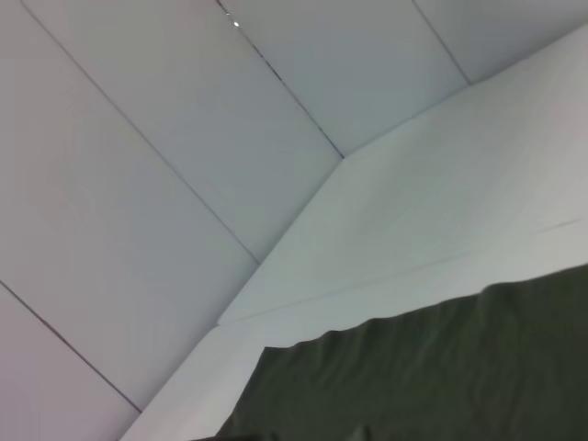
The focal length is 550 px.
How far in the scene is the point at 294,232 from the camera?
1.209 metres

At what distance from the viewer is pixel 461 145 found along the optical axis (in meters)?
0.908

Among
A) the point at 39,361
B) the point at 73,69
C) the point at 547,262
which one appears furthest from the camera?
the point at 73,69

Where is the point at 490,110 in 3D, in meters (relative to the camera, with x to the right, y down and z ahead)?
(0.321, -0.190, 0.945)

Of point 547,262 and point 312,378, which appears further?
point 312,378

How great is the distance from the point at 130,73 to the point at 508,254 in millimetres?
873

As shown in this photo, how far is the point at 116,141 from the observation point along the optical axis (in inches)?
42.97

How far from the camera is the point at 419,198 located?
85.2 centimetres

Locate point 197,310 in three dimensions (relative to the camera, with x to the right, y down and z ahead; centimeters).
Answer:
(-20.3, 17.3, 110.3)

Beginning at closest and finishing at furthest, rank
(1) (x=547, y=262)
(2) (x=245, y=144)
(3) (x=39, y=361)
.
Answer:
(1) (x=547, y=262) → (3) (x=39, y=361) → (2) (x=245, y=144)

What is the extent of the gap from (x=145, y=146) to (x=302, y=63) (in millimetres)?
423

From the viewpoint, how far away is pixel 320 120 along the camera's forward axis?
4.540ft

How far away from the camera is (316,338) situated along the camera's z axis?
0.703m

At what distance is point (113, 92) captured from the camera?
111.3 cm

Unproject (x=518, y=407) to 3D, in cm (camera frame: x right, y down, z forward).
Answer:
(15.4, 12.9, 39.4)

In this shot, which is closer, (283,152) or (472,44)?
(472,44)

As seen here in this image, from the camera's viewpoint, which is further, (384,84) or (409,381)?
(384,84)

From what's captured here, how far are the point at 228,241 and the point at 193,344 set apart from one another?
23.0cm

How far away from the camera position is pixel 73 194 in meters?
1.020

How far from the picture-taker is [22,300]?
928 millimetres

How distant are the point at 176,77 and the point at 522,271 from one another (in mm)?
904

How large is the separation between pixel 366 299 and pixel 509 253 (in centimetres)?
19.9

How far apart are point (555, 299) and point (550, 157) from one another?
26.1 centimetres
